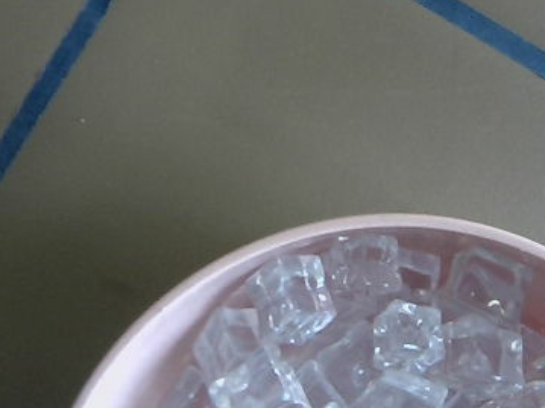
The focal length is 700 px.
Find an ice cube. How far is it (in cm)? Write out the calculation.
Position in the image: (406, 326)
Edges: (374, 336), (441, 336)
Size in pixels = 441 − 374 = 67 px
Actual size ≈ 2.3 cm
Depth = focal length × actual size / size in pixels = 700 × 2.3 / 67 = 24.0 cm
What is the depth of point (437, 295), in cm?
24.3
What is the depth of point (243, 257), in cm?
19.9
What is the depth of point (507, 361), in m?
0.24
